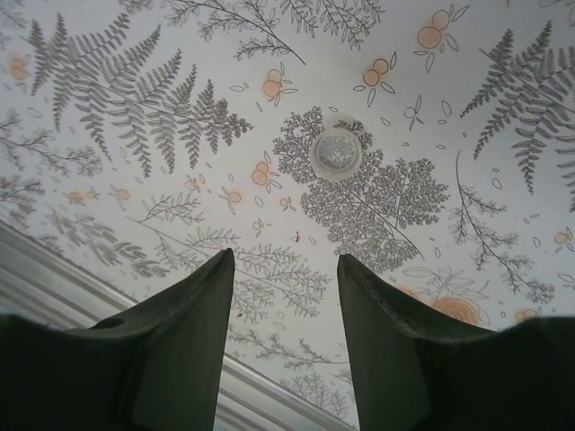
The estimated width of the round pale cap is 34mm.
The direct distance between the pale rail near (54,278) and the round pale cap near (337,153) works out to 276mm.
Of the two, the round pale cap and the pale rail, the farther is the pale rail.
